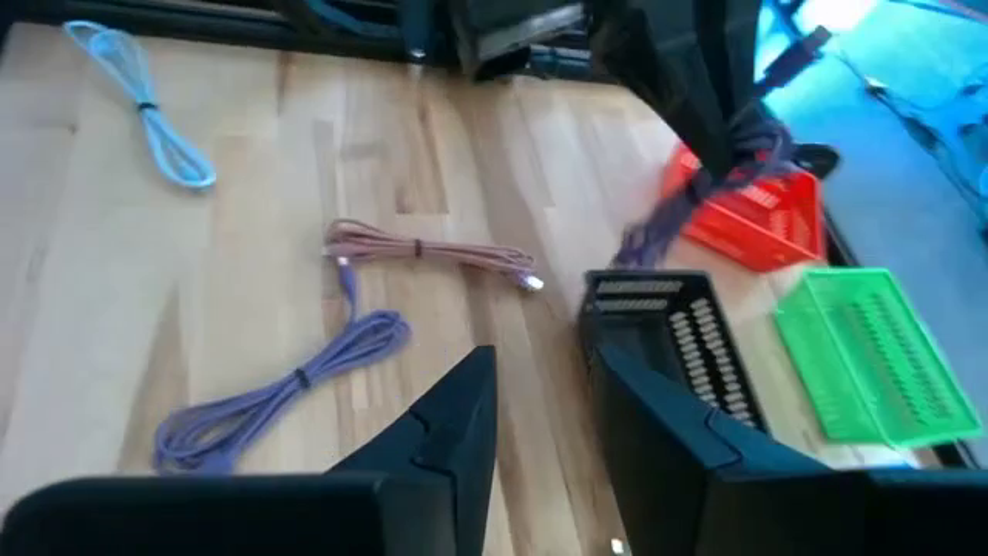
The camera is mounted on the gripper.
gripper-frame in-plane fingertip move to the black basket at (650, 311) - 114 mm to the right, then 120 mm down
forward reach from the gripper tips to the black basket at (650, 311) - 294 mm
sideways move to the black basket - 114 mm to the right
